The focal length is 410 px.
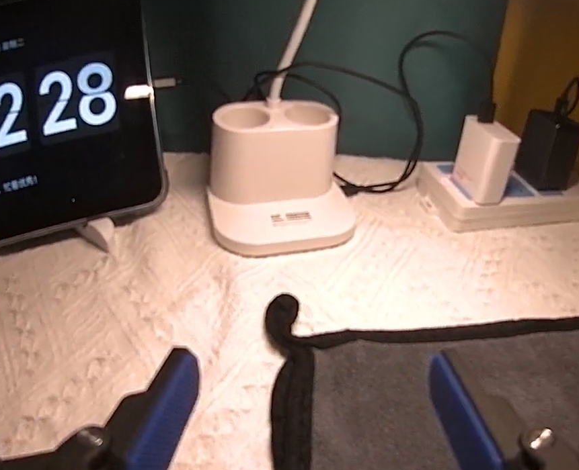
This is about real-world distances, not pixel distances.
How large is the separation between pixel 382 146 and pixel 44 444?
0.34 m

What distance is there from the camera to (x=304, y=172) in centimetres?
29.6

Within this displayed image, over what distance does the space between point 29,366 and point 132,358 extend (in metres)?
0.06

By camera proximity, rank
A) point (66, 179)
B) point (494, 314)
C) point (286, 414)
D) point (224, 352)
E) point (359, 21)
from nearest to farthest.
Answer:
point (286, 414), point (224, 352), point (494, 314), point (66, 179), point (359, 21)

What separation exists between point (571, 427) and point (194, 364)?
19.3 centimetres

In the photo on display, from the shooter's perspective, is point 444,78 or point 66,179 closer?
point 66,179

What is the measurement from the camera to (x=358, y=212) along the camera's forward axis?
0.32 meters

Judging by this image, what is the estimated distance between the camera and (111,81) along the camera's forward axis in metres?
0.27

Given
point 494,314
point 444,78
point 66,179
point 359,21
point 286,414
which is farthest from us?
point 444,78

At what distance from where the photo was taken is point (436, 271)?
0.27m

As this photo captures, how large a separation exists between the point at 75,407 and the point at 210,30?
282 mm

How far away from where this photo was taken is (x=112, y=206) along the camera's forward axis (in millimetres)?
275

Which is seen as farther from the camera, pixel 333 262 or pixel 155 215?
pixel 155 215

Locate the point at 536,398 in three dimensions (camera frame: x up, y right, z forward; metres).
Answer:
(-0.087, 0.132, 0.178)

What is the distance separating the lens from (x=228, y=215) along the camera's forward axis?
0.957ft

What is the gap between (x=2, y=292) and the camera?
0.737 feet

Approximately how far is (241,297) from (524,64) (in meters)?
0.33

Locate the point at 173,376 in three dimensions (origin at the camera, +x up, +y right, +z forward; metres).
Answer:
(-0.036, -0.030, 0.098)

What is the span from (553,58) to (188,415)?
1.361ft

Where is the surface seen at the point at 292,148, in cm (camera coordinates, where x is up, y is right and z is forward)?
(6.1, 0.2, 28.5)

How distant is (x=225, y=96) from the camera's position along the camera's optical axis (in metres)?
0.33

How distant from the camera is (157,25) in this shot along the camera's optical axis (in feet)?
0.94

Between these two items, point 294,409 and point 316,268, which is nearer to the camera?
point 294,409
